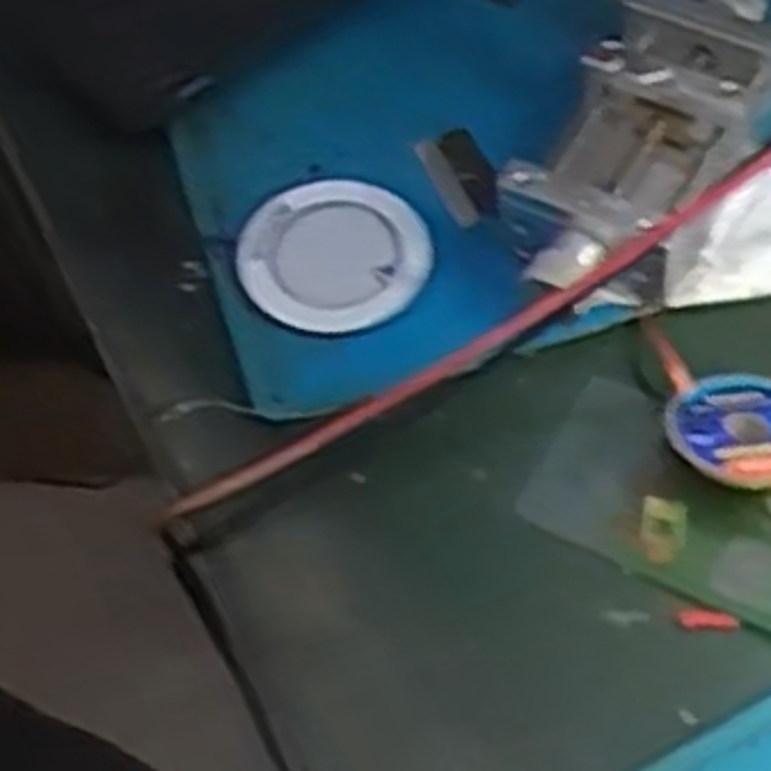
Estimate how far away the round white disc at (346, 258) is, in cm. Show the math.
Opposite edges: (234, 256), (434, 256)
Real span: about 6.3 cm
Span in the image = 434 - 234 = 200 px
Focal length: about 1490 px
Depth = focal length * real span / span in the image = 1490 * 6.3 / 200 = 46.9 cm
